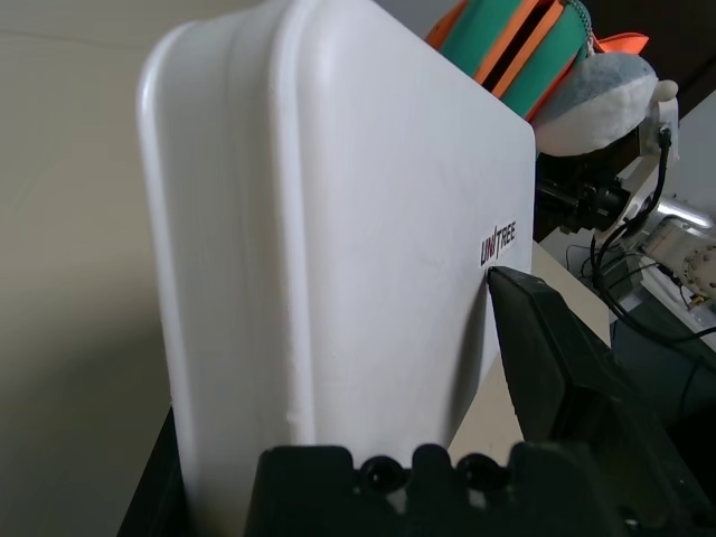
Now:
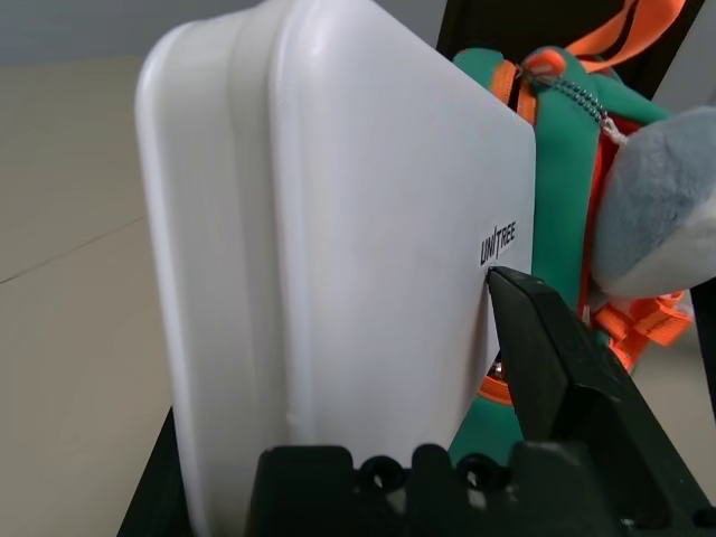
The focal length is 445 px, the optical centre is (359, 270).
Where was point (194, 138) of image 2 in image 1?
moved
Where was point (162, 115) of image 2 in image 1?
moved
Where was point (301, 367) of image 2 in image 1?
moved
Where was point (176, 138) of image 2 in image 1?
moved
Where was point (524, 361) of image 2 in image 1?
on the gripper
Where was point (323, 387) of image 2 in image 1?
moved
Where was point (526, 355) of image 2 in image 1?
on the gripper
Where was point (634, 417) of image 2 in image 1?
on the gripper
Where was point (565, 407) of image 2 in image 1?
on the gripper
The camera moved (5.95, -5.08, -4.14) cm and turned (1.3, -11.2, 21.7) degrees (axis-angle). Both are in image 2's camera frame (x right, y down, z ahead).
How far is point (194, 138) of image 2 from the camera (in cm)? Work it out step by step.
In image 1: it moved, so can't triangulate
Depth by eye ≈ 6.8 cm
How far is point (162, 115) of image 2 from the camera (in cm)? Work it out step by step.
In image 1: it moved, so can't triangulate
Depth by eye ≈ 6.9 cm
